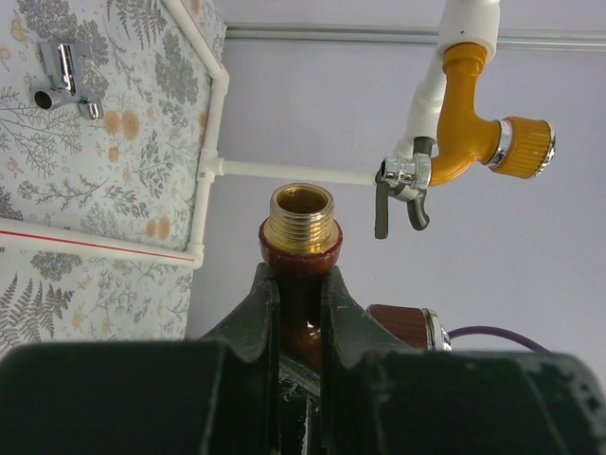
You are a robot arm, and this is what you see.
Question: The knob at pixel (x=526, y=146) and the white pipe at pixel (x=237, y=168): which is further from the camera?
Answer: The white pipe.

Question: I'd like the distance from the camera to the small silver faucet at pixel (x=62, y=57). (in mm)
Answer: Roughly 351 mm.

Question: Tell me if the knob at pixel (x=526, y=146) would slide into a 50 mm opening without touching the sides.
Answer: Yes.

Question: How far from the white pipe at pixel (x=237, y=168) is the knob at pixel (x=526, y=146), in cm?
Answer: Roughly 56.3 cm.

